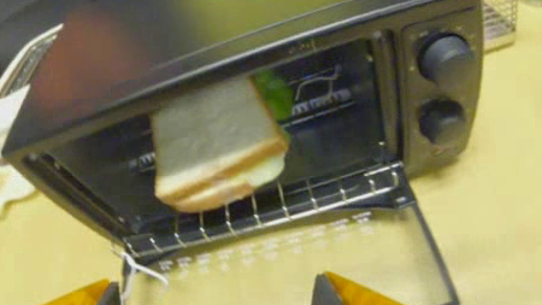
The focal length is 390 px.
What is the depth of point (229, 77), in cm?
20.4
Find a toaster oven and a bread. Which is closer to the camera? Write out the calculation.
Toaster oven: at (267, 66), depth ≈ 20.1 cm
Bread: at (216, 142), depth ≈ 28.0 cm
Depths: 20.1 < 28.0
Closer: toaster oven
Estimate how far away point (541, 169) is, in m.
0.25
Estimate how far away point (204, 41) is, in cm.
22.2
